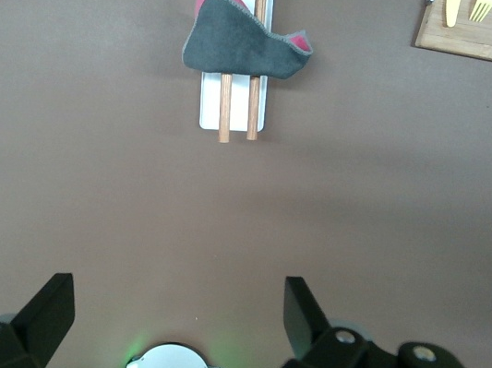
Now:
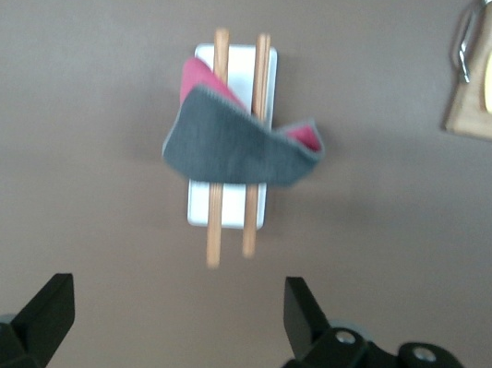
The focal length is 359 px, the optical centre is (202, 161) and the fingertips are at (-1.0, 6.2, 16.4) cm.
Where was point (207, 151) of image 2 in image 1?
[219, 45]
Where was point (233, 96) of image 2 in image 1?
[240, 0]
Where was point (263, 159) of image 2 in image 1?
[264, 53]
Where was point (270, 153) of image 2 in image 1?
[269, 49]
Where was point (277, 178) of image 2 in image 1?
[274, 70]
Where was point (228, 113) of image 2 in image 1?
[236, 13]
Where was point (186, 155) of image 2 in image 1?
[202, 51]
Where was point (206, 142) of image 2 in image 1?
[219, 38]
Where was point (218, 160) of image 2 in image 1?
[229, 51]
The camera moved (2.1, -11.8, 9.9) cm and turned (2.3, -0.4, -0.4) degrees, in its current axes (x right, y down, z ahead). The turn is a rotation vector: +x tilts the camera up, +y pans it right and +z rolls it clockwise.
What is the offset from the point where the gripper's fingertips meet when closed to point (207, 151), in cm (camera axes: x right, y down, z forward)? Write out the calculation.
Same point in image 1: (219, 45)
Lens distortion: small
Corrected for the turn = (219, 45) rotated by (-2.3, 0.4, 0.4) degrees = (222, 61)
Disparity in y = 61 - 151 = -90 px
Pixels from centre = 61 - 161 = -100 px
Depth = (focal length * move down - pixels from centre * move ahead) / disparity = (359 * (-11.8) - (-100) * 9.9) / (-90) = (-4236.2 - (-990)) / (-90) = -3246.2 / (-90) = 36.1 cm
Right of the camera = (x - centre x) * depth / focal length = (207 - 202) * 36.1 / 359 = 0.5 cm
Down from the camera = (y - centre y) * depth / focal length = (151 - 161) * 36.1 / 359 = -1.0 cm
Offset = (right, down, depth) - fingertips = (0.5, -1.0, 36.1) - (-1.0, 6.2, 16.4) = (1.5, -7.2, 19.7) cm
If I closed now, would that point be between the fingertips? no
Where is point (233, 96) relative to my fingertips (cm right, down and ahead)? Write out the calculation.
Same point in image 1: (240, 0)
Lens distortion: small
Corrected for the turn = (240, 0) rotated by (-2.3, 0.4, 0.4) degrees = (243, 17)
Disparity in y = 17 - 96 = -79 px
Pixels from centre = 17 - 161 = -144 px
Depth = (focal length * move down - pixels from centre * move ahead) / disparity = (359 * (-11.8) - (-144) * 9.9) / (-79) = (-4236.2 - (-1425.6)) / (-79) = -2810.6 / (-79) = 35.6 cm
Right of the camera = (x - centre x) * depth / focal length = (233 - 202) * 35.6 / 359 = 3.1 cm
Down from the camera = (y - centre y) * depth / focal length = (96 - 161) * 35.6 / 359 = -6.4 cm
Offset = (right, down, depth) - fingertips = (3.1, -6.4, 35.6) - (-1.0, 6.2, 16.4) = (4.1, -12.6, 19.2) cm
If I closed now, would that point be between the fingertips? no
